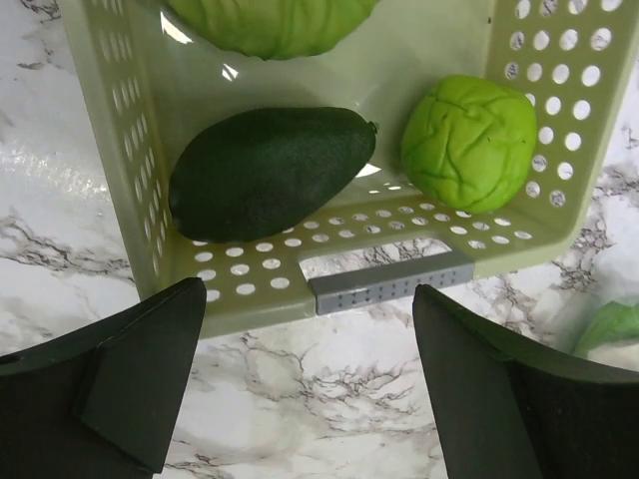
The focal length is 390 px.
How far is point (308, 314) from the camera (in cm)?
16.2
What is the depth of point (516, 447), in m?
0.070
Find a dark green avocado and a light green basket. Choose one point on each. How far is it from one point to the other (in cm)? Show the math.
Dark green avocado: pixel (263, 169), depth ~ 15.7 cm
Light green basket: pixel (156, 84), depth ~ 17.9 cm
Gap across the image ~ 6.8 cm
Depth gap = 17.9 - 15.7 = 2.2 cm
Straight-line distance = sqrt(gap across the image**2 + depth gap**2) = sqrt(6.8**2 + 2.2**2) = 7.1 cm
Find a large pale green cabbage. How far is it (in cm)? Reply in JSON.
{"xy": [265, 29], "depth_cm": 12.6}
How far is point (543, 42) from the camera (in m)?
0.199
